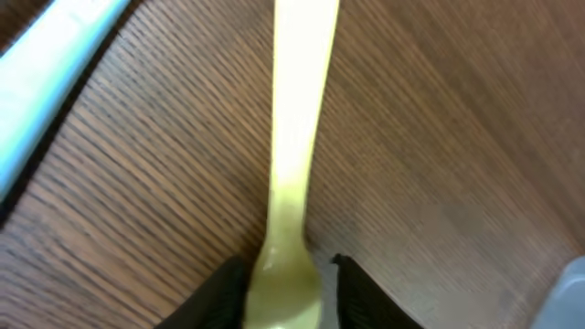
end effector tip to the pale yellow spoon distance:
12 mm.
